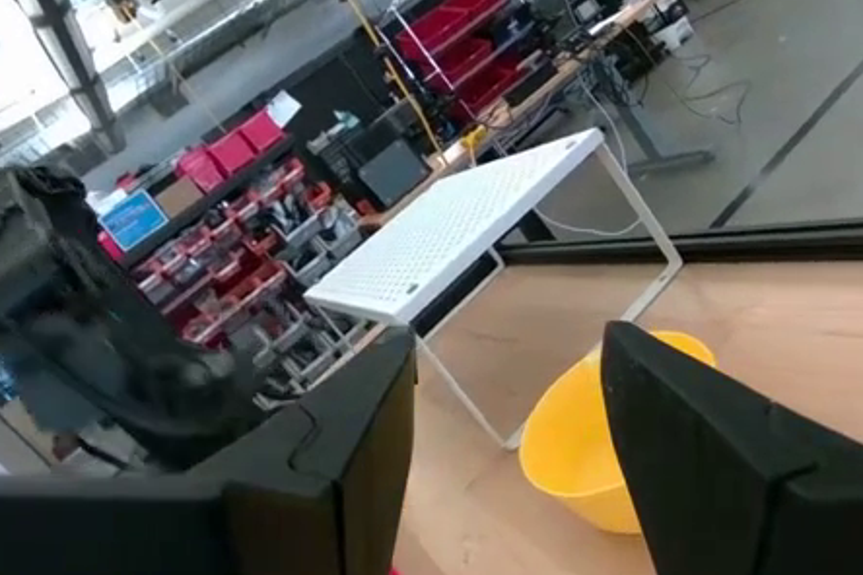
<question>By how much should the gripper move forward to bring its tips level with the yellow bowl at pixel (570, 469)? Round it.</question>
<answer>About 20cm</answer>
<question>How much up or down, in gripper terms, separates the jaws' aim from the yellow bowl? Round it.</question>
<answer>Down 20cm</answer>
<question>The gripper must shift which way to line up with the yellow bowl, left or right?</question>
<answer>Right</answer>
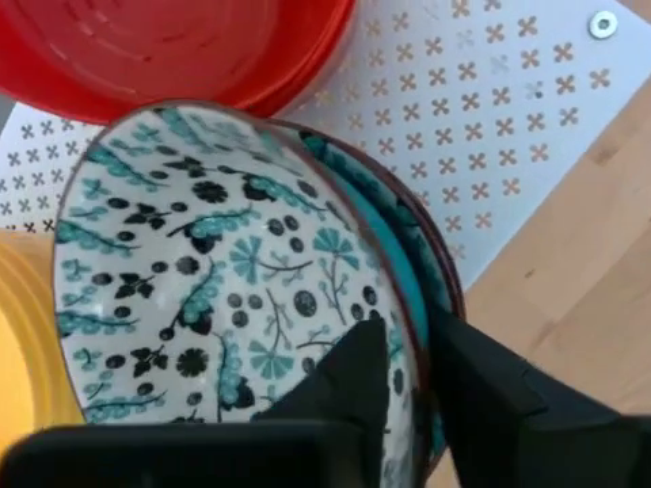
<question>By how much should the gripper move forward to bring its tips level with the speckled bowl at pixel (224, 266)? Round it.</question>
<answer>About 4cm</answer>
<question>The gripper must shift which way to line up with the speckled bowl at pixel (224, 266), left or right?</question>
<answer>Left</answer>
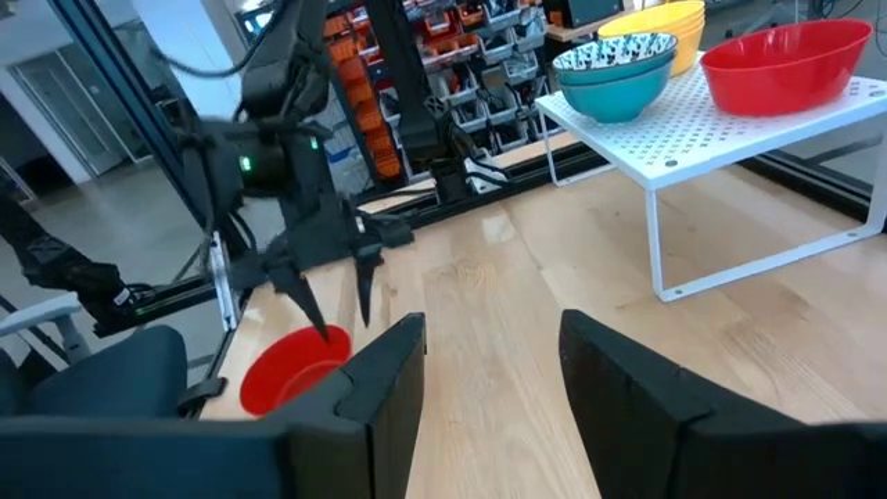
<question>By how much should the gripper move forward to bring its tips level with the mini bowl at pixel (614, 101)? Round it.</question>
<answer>About 37cm</answer>
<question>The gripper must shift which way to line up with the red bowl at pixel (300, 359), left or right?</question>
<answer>Left</answer>
